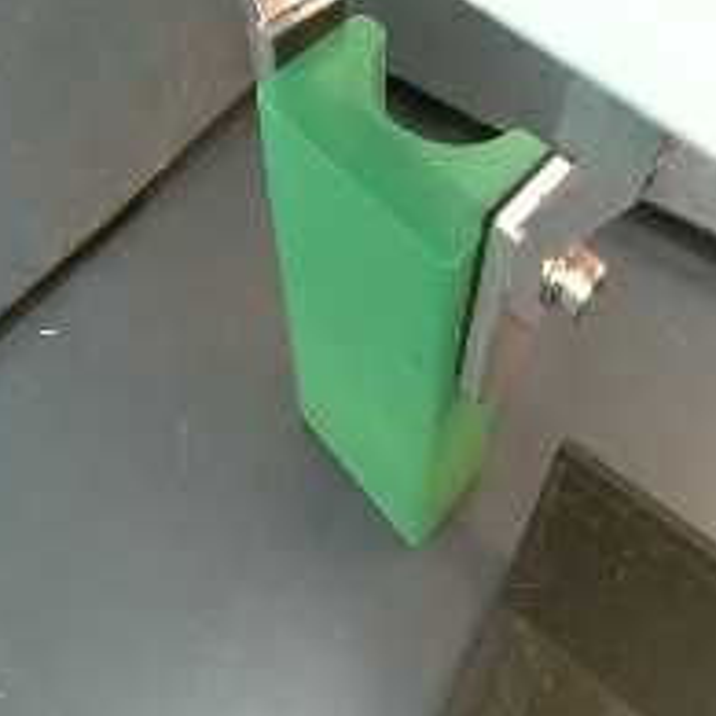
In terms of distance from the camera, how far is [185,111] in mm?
281

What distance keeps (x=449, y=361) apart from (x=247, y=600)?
91 millimetres

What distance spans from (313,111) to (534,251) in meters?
0.058

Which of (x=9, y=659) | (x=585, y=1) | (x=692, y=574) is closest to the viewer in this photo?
(x=585, y=1)

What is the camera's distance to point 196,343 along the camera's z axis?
232 mm

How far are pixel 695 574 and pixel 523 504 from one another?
57 millimetres

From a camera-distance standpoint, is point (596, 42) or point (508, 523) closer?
point (596, 42)

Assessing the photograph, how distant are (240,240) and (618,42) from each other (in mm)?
207

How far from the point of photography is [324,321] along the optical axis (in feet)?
0.552

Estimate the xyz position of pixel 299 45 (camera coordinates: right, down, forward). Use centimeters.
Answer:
(-1.5, -5.9, 14.7)

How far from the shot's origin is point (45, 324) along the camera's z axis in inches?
9.45

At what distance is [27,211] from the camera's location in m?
0.240

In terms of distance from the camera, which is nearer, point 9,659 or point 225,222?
point 9,659

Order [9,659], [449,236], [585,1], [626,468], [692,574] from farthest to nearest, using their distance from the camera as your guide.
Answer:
[626,468] > [9,659] > [692,574] > [449,236] > [585,1]

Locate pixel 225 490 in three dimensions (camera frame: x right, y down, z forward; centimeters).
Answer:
(-4.6, 3.5, 19.9)

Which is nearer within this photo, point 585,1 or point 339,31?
point 585,1

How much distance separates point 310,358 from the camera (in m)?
0.190

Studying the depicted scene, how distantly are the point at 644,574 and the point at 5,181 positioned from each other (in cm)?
25.7

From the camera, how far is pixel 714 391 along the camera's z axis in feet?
0.688

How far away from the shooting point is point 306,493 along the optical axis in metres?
0.197

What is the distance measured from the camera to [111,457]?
0.208m

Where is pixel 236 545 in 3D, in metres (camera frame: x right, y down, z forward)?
(-0.040, 0.047, 0.189)

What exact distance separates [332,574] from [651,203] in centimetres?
17.6
